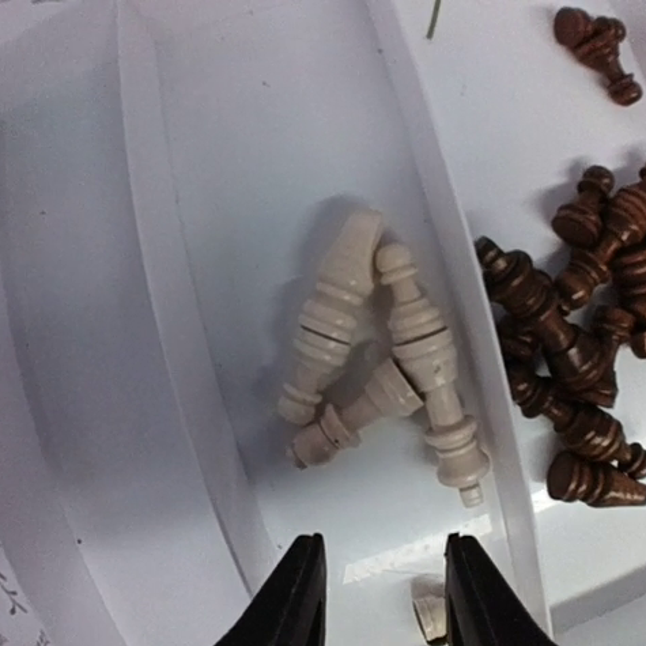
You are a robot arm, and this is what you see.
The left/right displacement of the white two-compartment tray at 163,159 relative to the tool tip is 2.8 inches left.
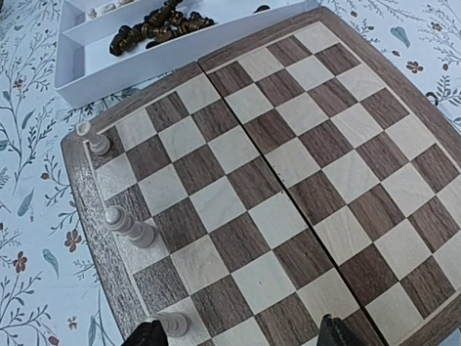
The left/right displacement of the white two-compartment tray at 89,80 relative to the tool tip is 5.5 inches left.
